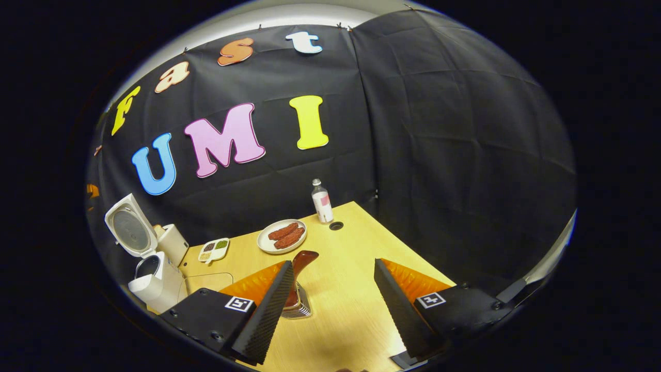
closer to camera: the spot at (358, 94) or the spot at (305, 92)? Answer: the spot at (305, 92)
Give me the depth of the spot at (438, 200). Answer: about 0.688m
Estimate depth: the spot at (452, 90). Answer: about 0.431m
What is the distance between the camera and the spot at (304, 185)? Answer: about 0.817m
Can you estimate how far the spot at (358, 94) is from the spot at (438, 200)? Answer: about 0.775m
